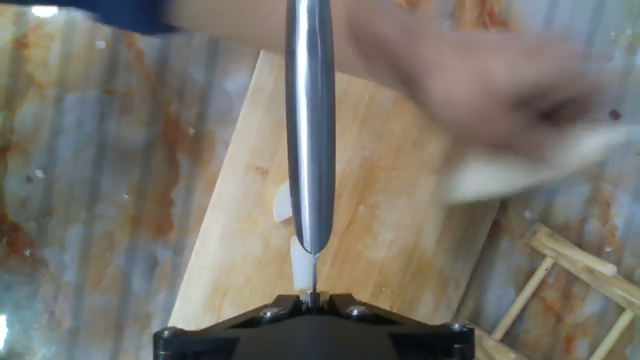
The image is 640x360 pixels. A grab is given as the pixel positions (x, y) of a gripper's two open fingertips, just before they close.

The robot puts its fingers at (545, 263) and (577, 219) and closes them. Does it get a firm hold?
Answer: No

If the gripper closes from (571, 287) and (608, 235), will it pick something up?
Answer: Yes

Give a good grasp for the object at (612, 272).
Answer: [[579, 278], [601, 243]]

